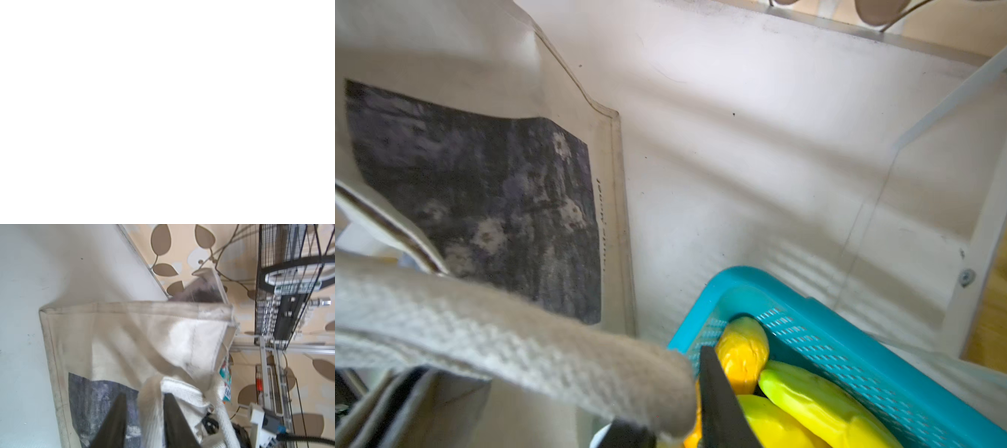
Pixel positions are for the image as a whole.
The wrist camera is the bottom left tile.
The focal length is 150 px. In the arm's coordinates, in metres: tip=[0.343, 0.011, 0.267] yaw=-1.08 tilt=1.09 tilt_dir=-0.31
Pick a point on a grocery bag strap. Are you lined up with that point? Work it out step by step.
Grocery bag strap: pixel (151, 416)
Going straight down, the gripper lands at: (18, 371)
Error right in the picture ≈ -0.008 m (as if seen from straight overhead; perspective puts the point's pixel right of the landing spot)
Error up in the picture ≈ -0.002 m
Picture right, in the arm's axes = (cos(yaw), sin(yaw)) = (cos(-1.08), sin(-1.08)) = (0.471, -0.882)
Picture up, in the arm's axes = (-sin(yaw), cos(yaw)) = (0.882, 0.471)
Move = error right × picture right + error up × picture up = -0.008 × (0.471, -0.882) + (-0.002) × (0.882, 0.471) = (-0.006, 0.006) m
Goal = tip + move = (0.343, 0.011) + (-0.006, 0.006) = (0.337, 0.017) m
Length of the move = √((-0.006)² + 0.006²) = 0.008 m
Lined up (within 0.02 m)? 0.008 < 0.02, so yes
